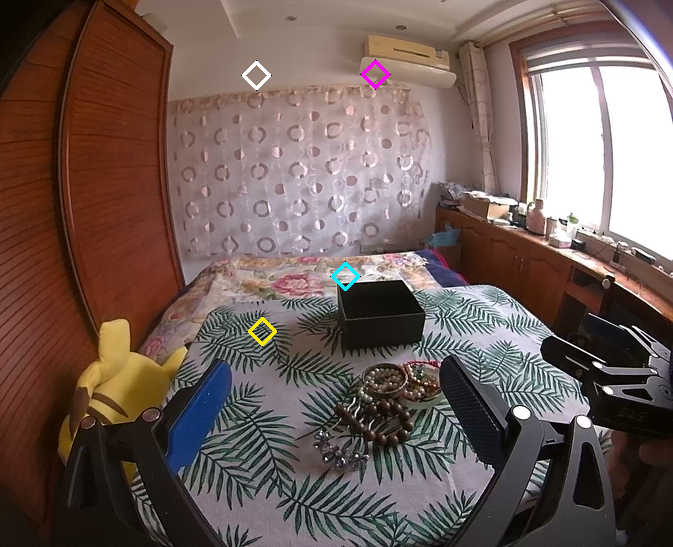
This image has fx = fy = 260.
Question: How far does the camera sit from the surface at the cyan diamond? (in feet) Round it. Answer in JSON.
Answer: {"answer_ft": 4}

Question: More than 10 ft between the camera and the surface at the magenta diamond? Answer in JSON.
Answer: {"answer": false}

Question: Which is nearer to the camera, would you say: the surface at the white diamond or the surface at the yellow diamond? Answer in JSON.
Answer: {"answer": "surface at the yellow diamond"}

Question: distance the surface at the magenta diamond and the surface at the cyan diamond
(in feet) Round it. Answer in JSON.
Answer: {"answer_ft": 6}

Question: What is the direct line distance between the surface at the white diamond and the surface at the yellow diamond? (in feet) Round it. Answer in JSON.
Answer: {"answer_ft": 7}

